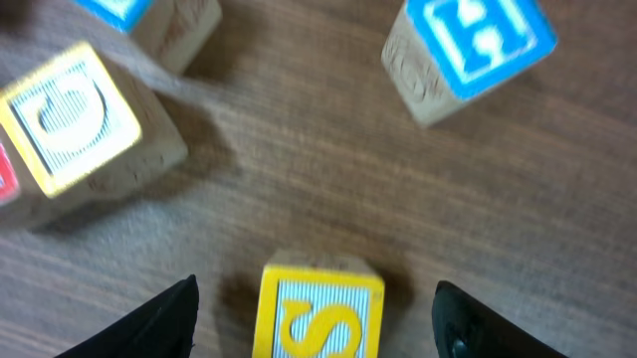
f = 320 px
gripper to the blue-faced cube at pixel (463,44): go left or go right? Right
